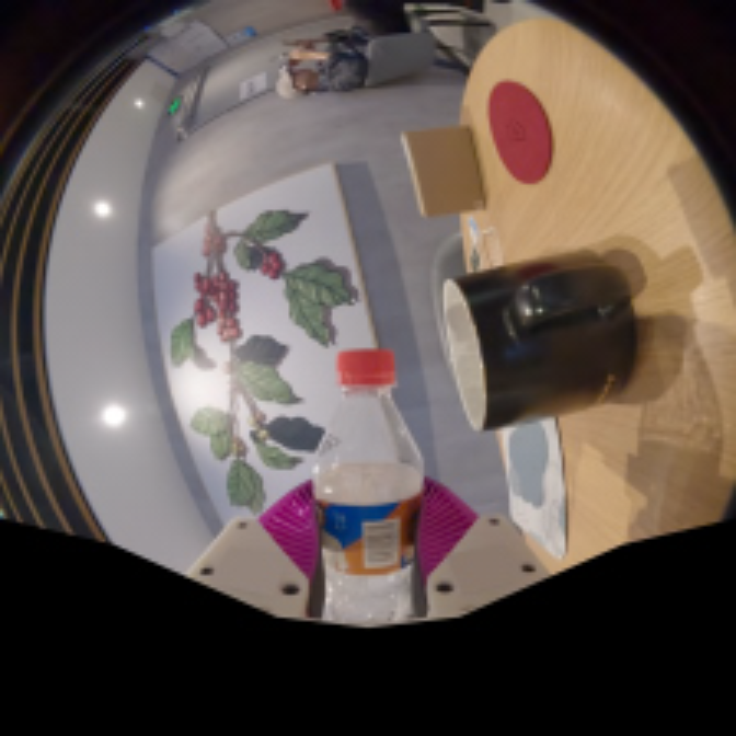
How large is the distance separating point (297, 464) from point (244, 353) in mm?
596

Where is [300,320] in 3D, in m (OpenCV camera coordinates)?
(-0.298, -0.204, 1.234)

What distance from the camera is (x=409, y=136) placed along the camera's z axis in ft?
0.77

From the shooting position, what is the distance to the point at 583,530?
0.17m

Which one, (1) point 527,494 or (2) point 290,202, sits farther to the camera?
(2) point 290,202

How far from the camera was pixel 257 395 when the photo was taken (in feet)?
4.26

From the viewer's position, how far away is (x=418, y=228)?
3.807ft

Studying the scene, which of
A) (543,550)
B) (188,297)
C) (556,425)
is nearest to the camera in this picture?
(556,425)

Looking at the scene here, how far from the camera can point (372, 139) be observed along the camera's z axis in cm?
112.0

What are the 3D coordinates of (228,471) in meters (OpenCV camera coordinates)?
(-0.773, 0.579, 1.379)

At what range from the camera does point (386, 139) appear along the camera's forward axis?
1113 millimetres

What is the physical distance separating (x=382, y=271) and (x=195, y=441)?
4.458 ft

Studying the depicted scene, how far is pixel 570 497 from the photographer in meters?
0.20

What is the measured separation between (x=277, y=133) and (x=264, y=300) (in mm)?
1034

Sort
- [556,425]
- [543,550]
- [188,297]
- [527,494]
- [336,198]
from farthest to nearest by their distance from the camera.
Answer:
[188,297]
[336,198]
[527,494]
[543,550]
[556,425]

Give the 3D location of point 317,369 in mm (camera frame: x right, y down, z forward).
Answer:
(-225, 13, 1253)

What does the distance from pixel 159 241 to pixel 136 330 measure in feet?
1.90

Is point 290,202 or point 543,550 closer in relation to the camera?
point 543,550

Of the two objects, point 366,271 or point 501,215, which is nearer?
point 501,215

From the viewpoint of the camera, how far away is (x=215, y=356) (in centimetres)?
130.3

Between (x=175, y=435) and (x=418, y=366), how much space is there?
4.829 feet

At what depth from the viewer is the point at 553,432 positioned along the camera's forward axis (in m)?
0.24

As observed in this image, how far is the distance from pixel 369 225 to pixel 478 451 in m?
1.17
